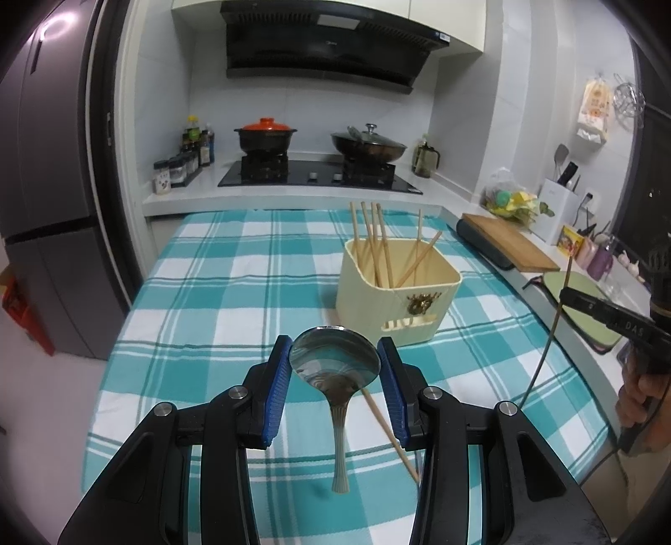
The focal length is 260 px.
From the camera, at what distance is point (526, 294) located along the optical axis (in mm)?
503

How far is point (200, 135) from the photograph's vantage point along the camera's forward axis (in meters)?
0.915

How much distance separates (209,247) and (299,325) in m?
0.320

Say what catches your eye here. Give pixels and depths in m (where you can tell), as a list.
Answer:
- cream utensil box [399,294]: 0.316 m
- metal spoon [336,369]: 0.104 m
- fridge [50,210]

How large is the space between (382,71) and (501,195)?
767mm

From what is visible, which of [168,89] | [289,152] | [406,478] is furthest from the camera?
[289,152]

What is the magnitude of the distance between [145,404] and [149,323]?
0.155m

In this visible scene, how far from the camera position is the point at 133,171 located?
543 millimetres

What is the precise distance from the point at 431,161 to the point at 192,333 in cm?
128.8

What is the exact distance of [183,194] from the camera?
693 millimetres

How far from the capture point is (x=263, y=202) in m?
0.735

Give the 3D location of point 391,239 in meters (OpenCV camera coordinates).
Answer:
(0.096, -0.064, 0.419)

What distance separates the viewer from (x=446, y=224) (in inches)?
33.25

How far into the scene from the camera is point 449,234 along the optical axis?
80.2 cm

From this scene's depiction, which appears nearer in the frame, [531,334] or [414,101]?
[531,334]

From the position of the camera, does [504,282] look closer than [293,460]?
No

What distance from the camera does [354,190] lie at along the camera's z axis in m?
0.840

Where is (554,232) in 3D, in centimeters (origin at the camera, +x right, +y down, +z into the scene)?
(87.0, -17.7, 73.1)
